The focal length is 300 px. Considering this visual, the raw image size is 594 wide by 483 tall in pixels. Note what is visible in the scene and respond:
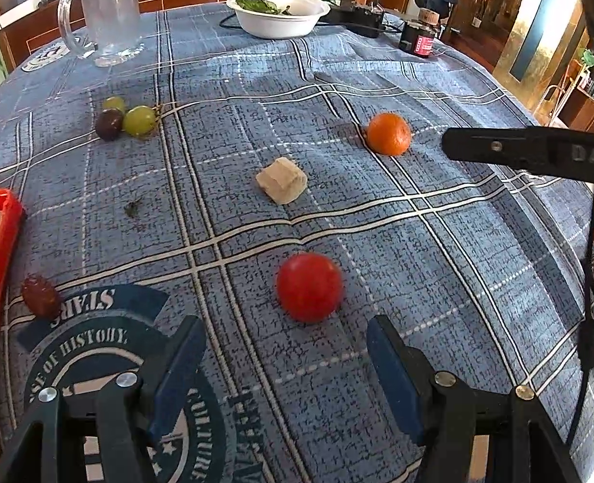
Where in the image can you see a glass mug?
(110,17)

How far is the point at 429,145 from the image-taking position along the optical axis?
247 mm

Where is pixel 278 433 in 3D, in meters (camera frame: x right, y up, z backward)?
(-0.008, -0.088, -0.115)

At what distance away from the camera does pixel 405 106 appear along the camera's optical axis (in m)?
0.274

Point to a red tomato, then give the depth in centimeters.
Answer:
(308, 286), 13.4 centimeters

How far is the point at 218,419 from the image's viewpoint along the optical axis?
0.379ft

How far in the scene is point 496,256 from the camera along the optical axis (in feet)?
0.614

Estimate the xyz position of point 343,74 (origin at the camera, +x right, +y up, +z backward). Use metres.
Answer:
(0.056, 0.194, -0.303)

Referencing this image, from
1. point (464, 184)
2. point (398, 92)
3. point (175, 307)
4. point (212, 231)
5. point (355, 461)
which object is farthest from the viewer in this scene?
point (398, 92)

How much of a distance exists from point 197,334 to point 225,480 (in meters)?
0.075

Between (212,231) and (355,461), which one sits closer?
(355,461)

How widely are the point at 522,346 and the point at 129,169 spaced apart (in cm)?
30.5

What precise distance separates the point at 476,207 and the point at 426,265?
8.4 cm

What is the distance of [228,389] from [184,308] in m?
0.047

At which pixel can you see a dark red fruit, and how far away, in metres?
[40,296], 0.116 metres

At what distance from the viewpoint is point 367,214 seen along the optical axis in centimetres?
19.2

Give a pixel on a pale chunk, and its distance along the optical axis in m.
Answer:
[280,179], 0.175 m

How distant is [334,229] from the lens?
18.0cm

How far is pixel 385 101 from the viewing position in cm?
27.4

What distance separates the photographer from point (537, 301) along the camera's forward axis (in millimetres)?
170

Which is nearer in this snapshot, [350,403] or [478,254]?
[350,403]
